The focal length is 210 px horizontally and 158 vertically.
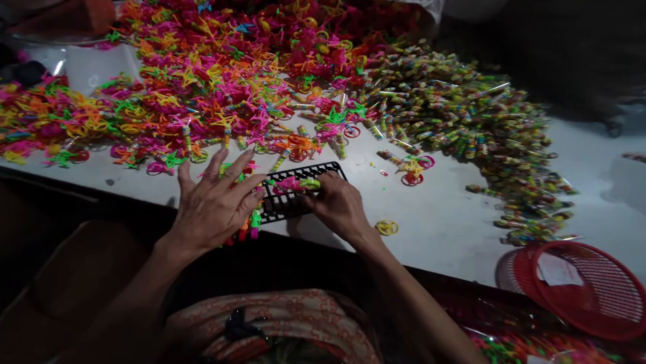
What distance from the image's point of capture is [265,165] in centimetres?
37.4

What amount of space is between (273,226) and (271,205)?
0.145 ft

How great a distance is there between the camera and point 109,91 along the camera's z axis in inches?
12.83

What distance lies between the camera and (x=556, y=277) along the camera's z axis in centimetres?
42.0

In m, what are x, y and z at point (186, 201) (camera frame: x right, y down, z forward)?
(-0.154, 0.030, 0.222)

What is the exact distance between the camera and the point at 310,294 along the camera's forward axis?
1.197 feet

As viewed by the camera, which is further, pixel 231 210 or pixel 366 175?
pixel 366 175

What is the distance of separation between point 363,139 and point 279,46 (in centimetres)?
34.1

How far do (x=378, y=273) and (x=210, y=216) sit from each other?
0.215 m

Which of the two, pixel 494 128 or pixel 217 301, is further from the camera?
pixel 494 128

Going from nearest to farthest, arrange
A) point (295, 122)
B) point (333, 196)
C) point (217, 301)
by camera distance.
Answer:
point (333, 196) < point (217, 301) < point (295, 122)

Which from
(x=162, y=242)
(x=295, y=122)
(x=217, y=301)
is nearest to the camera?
(x=162, y=242)

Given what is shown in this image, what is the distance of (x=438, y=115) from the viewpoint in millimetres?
445

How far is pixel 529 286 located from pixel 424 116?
370mm

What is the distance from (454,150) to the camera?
0.455 m

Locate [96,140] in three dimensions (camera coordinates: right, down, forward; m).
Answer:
(-0.430, -0.102, 0.322)

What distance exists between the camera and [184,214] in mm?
216

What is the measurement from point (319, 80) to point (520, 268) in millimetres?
537

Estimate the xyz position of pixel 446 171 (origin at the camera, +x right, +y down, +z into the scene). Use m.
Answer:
(0.222, -0.031, 0.457)

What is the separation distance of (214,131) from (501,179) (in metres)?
0.532

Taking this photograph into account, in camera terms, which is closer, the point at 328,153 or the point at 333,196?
the point at 333,196

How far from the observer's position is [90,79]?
1.053 ft

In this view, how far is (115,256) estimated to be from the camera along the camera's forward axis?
0.404 meters
